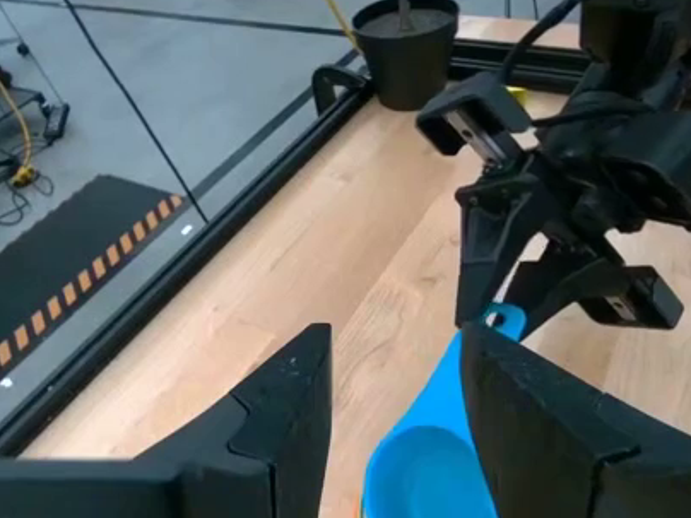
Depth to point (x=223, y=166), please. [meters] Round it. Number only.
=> 2.20
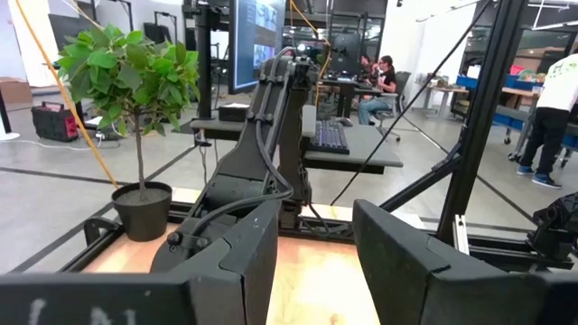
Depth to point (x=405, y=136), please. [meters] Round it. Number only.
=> 5.15
